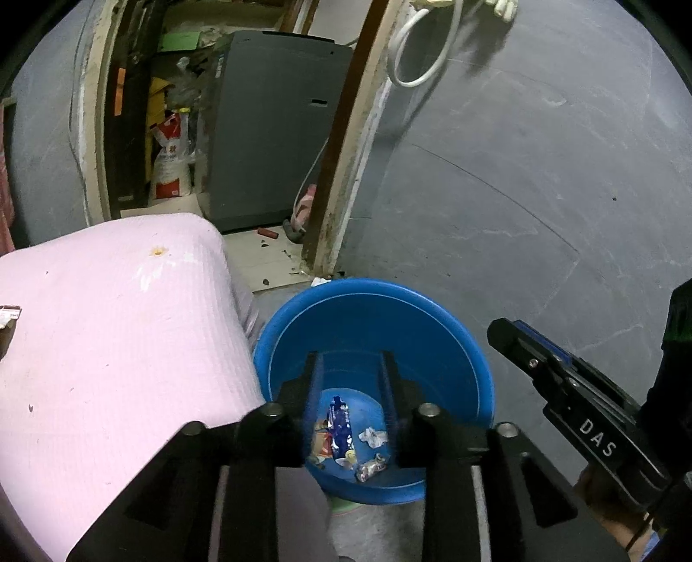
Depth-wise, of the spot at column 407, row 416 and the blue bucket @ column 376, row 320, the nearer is the spot at column 407, row 416.
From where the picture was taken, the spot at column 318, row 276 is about 1006 mm away.
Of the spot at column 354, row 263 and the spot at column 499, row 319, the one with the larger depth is the spot at column 354, row 263.
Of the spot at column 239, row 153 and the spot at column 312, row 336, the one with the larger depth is the spot at column 239, row 153.
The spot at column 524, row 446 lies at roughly 55 mm from the camera.
